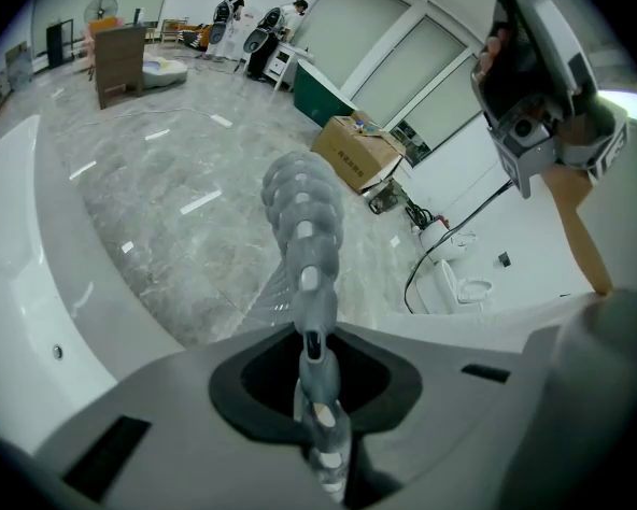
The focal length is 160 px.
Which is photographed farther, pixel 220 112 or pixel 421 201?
pixel 421 201

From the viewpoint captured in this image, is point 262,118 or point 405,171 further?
point 405,171

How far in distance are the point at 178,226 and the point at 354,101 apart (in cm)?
329.9

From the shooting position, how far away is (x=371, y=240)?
5.211ft

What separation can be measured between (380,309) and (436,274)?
850mm

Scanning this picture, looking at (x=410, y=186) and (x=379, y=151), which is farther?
(x=410, y=186)

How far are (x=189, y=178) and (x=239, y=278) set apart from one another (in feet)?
2.427

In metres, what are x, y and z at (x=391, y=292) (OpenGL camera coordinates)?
(0.678, -0.351, -1.447)

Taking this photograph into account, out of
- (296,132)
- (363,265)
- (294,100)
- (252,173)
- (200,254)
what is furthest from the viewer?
(294,100)

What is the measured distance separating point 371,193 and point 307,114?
171.0 cm

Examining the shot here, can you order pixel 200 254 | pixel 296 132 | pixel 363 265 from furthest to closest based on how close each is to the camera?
pixel 296 132
pixel 363 265
pixel 200 254

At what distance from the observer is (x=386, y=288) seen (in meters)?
1.425

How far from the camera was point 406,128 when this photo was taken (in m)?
2.156

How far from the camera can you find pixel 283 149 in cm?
142.6

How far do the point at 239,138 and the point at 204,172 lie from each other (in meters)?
0.574

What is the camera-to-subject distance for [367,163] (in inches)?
58.27

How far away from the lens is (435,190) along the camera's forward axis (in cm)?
242.9

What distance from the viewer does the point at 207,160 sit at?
0.917 meters

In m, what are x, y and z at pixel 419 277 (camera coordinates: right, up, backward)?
(1.272, -0.290, -1.889)

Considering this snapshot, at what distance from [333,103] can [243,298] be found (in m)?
2.701

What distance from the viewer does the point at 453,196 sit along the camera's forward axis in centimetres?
230.3

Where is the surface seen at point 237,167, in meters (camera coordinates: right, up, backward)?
(-0.610, 0.658, -1.043)

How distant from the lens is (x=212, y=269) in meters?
0.739
